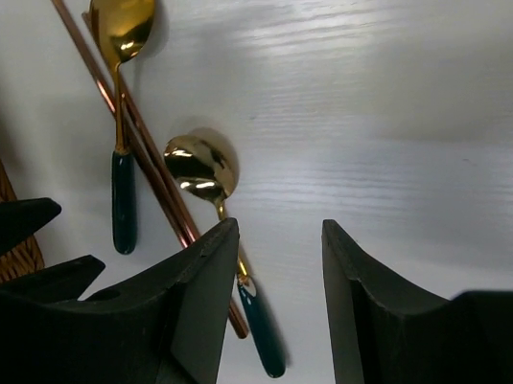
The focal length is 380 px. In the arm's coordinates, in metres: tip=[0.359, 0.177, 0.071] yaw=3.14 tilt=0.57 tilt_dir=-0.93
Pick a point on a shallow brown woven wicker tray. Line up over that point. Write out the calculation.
Shallow brown woven wicker tray: at (23, 260)
Spot straight below the gripper: (321, 174)
Gap right in the picture ~ -0.245 m
Gap up in the picture ~ -0.108 m
Picture right, in the arm's axes = (cos(yaw), sin(yaw)) = (cos(3.14), sin(3.14)) = (-1.000, 0.002)
Picture up, in the arm's axes = (-sin(yaw), cos(yaw)) = (-0.002, -1.000)
Move = gap right * picture right + gap up * picture up = -0.245 * (-1.000, 0.002) + (-0.108) * (-0.002, -1.000) = (0.245, 0.108) m
Target = tip + move = (0.359, 0.177) + (0.245, 0.108) = (0.604, 0.285) m
Distance to move = sqrt(0.245**2 + 0.108**2) = 0.268 m
Lined up already (within 0.02 m)? 0.268 >= 0.02, so no
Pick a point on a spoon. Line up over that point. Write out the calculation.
Spoon: at (198, 167)
Spot straight below the gripper: (321, 174)
Gap right in the picture ~ -0.063 m
Gap up in the picture ~ 0.002 m
Picture right, in the arm's axes = (cos(yaw), sin(yaw)) = (cos(3.14), sin(3.14)) = (-1.000, 0.002)
Picture up, in the arm's axes = (-sin(yaw), cos(yaw)) = (-0.002, -1.000)
Move = gap right * picture right + gap up * picture up = -0.063 * (-1.000, 0.002) + 0.002 * (-0.002, -1.000) = (0.063, -0.002) m
Target = tip + move = (0.359, 0.177) + (0.063, -0.002) = (0.422, 0.175) m
Distance to move = sqrt(0.063**2 + (-0.002)**2) = 0.063 m
Lined up already (within 0.02 m)? 0.063 >= 0.02, so no
